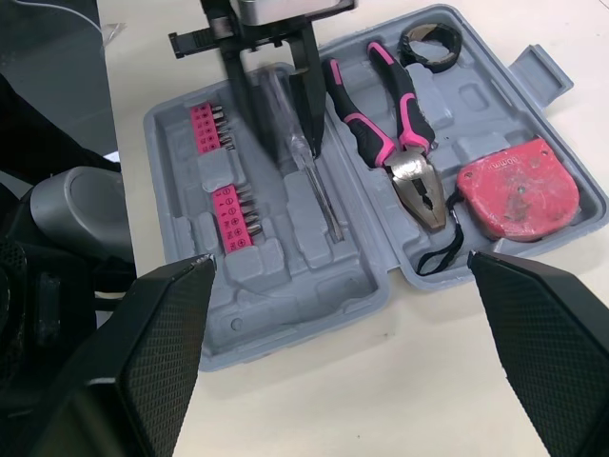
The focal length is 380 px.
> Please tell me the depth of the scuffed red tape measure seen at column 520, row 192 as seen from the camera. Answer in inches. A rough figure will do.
Around 8 inches.
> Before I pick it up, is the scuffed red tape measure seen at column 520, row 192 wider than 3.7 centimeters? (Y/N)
Y.
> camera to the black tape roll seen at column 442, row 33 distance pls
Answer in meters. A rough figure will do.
Around 0.28 meters.
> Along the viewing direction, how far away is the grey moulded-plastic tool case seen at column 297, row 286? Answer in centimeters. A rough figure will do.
Around 22 centimeters.
